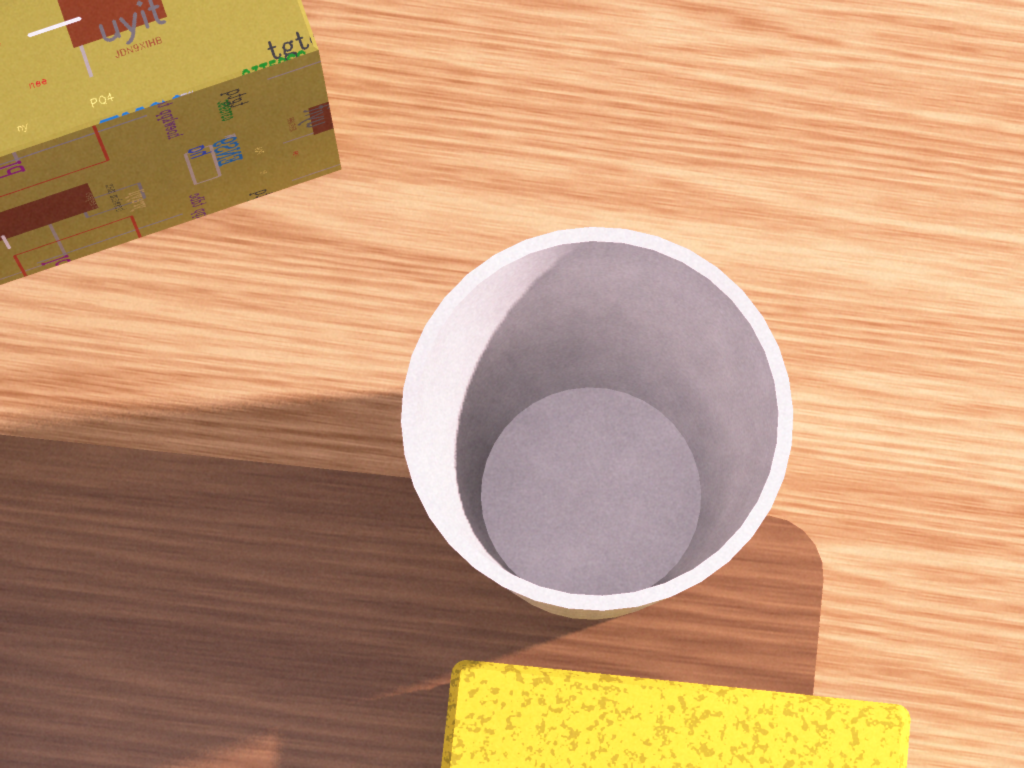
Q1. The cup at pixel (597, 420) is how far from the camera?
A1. 83.1 centimetres

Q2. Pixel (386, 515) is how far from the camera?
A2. 83.1 centimetres

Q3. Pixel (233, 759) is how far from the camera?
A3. 81.9 centimetres

